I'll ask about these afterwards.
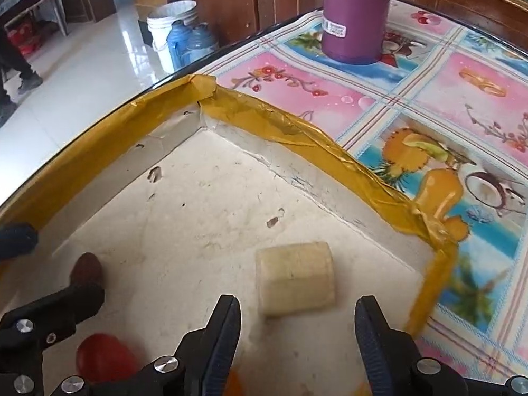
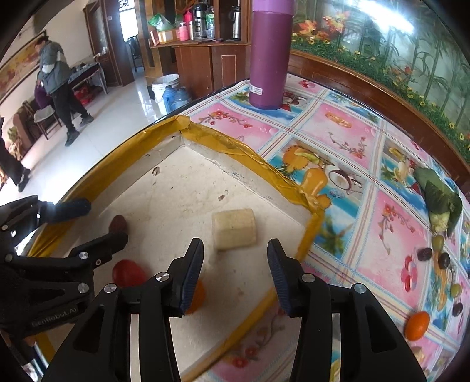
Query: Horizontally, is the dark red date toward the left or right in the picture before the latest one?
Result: left
